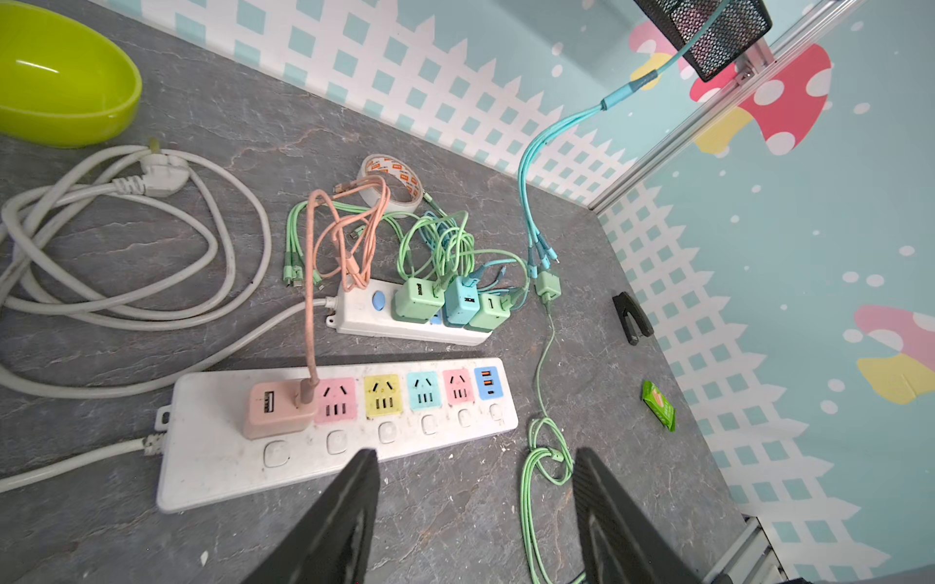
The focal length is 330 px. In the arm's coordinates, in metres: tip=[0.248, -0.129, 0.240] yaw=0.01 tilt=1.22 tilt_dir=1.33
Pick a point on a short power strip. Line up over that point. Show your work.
Short power strip: pixel (353, 308)
Where the gripper would land: (301, 527)
Error right in the image ≈ -0.007 m, ignoring height (the point only appears right of the landing spot because of the viewpoint)
Error up in the image ≈ 0.164 m
Image right, in the arm's axes = (cos(yaw), sin(yaw)) = (cos(0.01), sin(0.01)) = (1.000, 0.010)
Image up, in the arm's axes = (-sin(yaw), cos(yaw)) = (-0.010, 1.000)
Move = error right × image right + error up × image up = -0.007 × (1.000, 0.010) + 0.164 × (-0.010, 1.000) = (-0.009, 0.164) m
Goal = tip + move = (0.248, -0.129) + (-0.009, 0.164) = (0.239, 0.035) m
Distance to move = √((-0.009)² + 0.164²) = 0.164 m
Lined up already (within 0.02 m)? 0.164 ≥ 0.02, so no
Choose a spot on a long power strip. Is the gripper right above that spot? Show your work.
Long power strip: pixel (217, 470)
Where the gripper would land: (301, 527)
Error right in the image ≈ -0.065 m
Error up in the image ≈ 0.025 m
Image right, in the arm's axes = (cos(yaw), sin(yaw)) = (cos(0.01), sin(0.01)) = (1.000, 0.010)
Image up, in the arm's axes = (-sin(yaw), cos(yaw)) = (-0.010, 1.000)
Move = error right × image right + error up × image up = -0.065 × (1.000, 0.010) + 0.025 × (-0.010, 1.000) = (-0.065, 0.024) m
Goal = tip + move = (0.248, -0.129) + (-0.065, 0.024) = (0.183, -0.105) m
Distance to move = √((-0.065)² + 0.024²) = 0.069 m
Lined up (within 0.02 m)? 0.069 ≥ 0.02, so no
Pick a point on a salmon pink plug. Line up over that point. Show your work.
Salmon pink plug: pixel (275, 407)
Where the gripper would land: (301, 527)
Error right in the image ≈ -0.046 m
Error up in the image ≈ 0.052 m
Image right, in the arm's axes = (cos(yaw), sin(yaw)) = (cos(0.01), sin(0.01)) = (1.000, 0.010)
Image up, in the arm's axes = (-sin(yaw), cos(yaw)) = (-0.010, 1.000)
Move = error right × image right + error up × image up = -0.046 × (1.000, 0.010) + 0.052 × (-0.010, 1.000) = (-0.047, 0.052) m
Goal = tip + move = (0.248, -0.129) + (-0.047, 0.052) = (0.201, -0.077) m
Distance to move = √((-0.047)² + 0.052²) = 0.070 m
Lined up already (within 0.02 m)? 0.070 ≥ 0.02, so no
